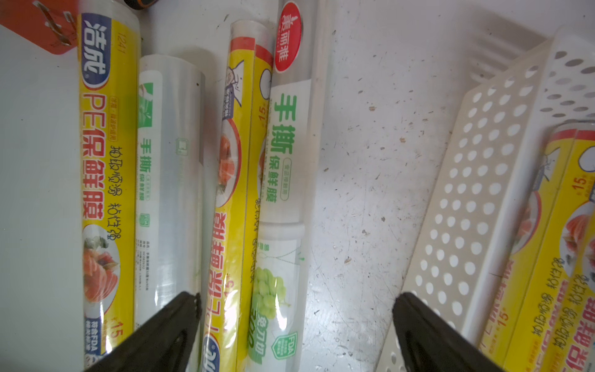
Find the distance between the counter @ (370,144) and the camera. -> 8.6 inches
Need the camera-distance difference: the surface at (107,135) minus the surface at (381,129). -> -2.2 inches
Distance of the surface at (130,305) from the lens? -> 6.7 inches
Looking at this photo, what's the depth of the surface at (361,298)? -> 8.6 inches
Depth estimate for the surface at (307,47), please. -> 6.5 inches
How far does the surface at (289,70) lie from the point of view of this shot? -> 6.5 inches
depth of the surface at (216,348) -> 6.7 inches
